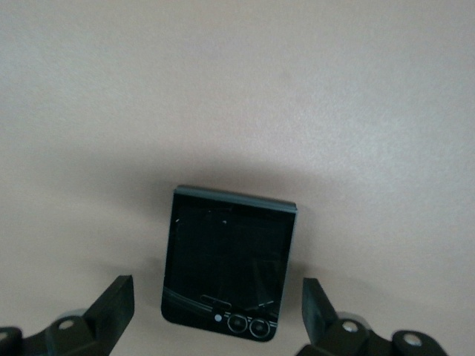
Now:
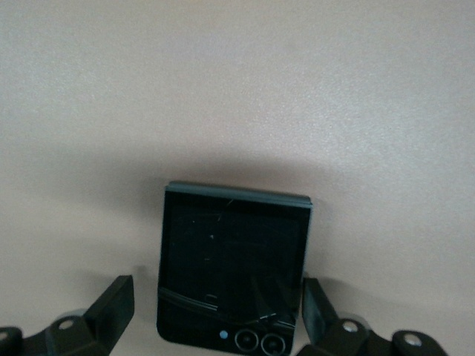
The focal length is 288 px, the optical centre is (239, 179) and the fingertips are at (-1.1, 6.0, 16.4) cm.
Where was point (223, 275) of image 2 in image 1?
[220, 267]
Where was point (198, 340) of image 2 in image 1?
[196, 322]
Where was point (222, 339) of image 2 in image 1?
[216, 322]
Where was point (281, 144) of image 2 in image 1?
[274, 158]
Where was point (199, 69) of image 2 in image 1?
[206, 90]
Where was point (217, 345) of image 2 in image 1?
[212, 327]
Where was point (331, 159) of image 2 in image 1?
[316, 172]
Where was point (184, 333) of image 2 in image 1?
[184, 315]
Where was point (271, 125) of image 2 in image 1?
[266, 141]
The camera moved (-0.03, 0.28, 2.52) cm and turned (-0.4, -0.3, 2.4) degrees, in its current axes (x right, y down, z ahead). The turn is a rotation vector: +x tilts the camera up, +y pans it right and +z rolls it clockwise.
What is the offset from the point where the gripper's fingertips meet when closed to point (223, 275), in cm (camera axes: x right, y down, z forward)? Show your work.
In image 1: (220, 267)
Lens distortion: small
With the camera's turn undone = (220, 267) rotated by (0.4, 0.3, -2.4) degrees = (225, 265)
Shift in y = 265 - 275 = -10 px
Pixels from centre = 265 - 179 = 86 px
Depth = (focal length * move down - pixels from centre * move ahead) / shift = (288 * 0.28 - 86 * 2.52) / (-10) = (80.64 - 216.72) / (-10) = -136.08 / (-10) = 13.6 cm
Right of the camera = (x - centre x) * depth / focal length = (223 - 239) * 13.6 / 288 = -0.8 cm
Down from the camera = (y - centre y) * depth / focal length = (275 - 179) * 13.6 / 288 = 4.5 cm
From the fingertips = (right, down, depth) - fingertips = (-0.8, 4.5, 13.6) - (-1.1, 6.0, 16.4) = (0.3, -1.5, -2.8) cm
Would the fingertips close on that exact spot? maybe
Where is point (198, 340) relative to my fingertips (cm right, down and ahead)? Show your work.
In image 1: (196, 322)
Lens distortion: small
With the camera's turn undone = (196, 322) rotated by (0.4, 0.3, -2.4) degrees = (204, 321)
Shift in y = 321 - 340 = -19 px
Pixels from centre = 321 - 179 = 142 px
Depth = (focal length * move down - pixels from centre * move ahead) / shift = (288 * 0.28 - 142 * 2.52) / (-19) = (80.64 - 357.84) / (-19) = -277.2 / (-19) = 14.6 cm
Right of the camera = (x - centre x) * depth / focal length = (198 - 239) * 14.6 / 288 = -2.1 cm
Down from the camera = (y - centre y) * depth / focal length = (340 - 179) * 14.6 / 288 = 8.2 cm
From the fingertips = (right, down, depth) - fingertips = (-2.1, 8.2, 14.6) - (-1.1, 6.0, 16.4) = (-1.0, 2.2, -1.8) cm
Would the fingertips close on that exact spot? no
